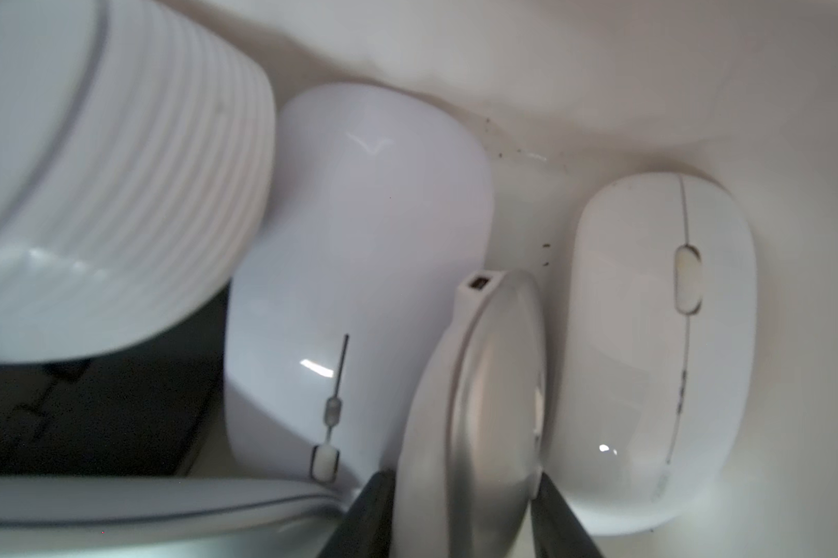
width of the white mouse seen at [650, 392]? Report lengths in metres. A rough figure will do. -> 0.05 metres
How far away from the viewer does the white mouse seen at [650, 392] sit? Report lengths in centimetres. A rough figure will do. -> 9 centimetres
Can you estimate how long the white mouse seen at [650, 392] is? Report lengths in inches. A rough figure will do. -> 4 inches
